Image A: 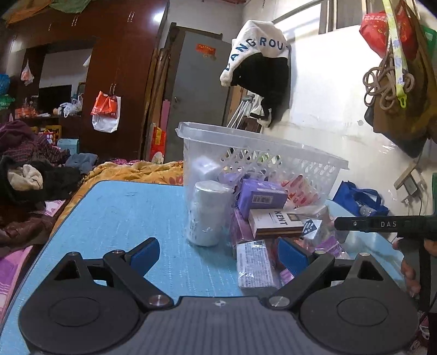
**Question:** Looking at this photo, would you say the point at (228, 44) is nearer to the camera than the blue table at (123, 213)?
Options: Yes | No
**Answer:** No

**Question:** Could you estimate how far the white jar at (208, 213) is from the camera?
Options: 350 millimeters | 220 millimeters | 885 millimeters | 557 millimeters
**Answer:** 220 millimeters

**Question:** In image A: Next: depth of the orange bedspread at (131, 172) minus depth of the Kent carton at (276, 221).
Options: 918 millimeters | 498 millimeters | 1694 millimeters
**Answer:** 918 millimeters

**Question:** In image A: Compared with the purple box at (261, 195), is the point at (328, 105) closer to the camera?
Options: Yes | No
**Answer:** No

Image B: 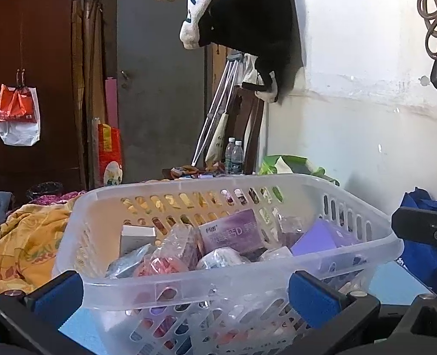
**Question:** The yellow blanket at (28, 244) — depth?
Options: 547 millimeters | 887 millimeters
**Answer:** 887 millimeters

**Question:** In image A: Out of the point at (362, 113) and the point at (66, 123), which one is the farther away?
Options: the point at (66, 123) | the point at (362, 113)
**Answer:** the point at (66, 123)

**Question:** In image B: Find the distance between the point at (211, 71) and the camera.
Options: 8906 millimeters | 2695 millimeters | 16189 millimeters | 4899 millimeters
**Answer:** 2695 millimeters

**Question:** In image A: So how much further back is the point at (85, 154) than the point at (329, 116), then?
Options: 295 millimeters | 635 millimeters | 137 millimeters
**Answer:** 295 millimeters

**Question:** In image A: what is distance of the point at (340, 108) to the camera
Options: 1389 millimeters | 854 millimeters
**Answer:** 854 millimeters

